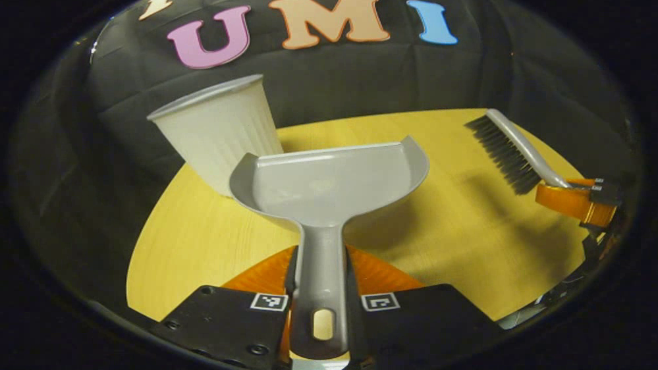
| shallower of pixel (x=429, y=186) and the round yellow wooden tabletop @ (x=443, y=236) | The round yellow wooden tabletop @ (x=443, y=236). |
| Distance (the round yellow wooden tabletop @ (x=443, y=236), pixel (x=247, y=137)) | 0.31 meters. |
| pixel (x=292, y=273) range from camera | 0.10 meters. |
| camera range to pixel (x=421, y=258) | 0.22 meters. |
| pixel (x=429, y=186) / pixel (x=292, y=273) distance | 0.29 meters. |
| depth difference (pixel (x=247, y=137) farther than pixel (x=224, y=298)) | 0.22 meters. |
| pixel (x=325, y=332) distance to camera | 0.16 meters. |
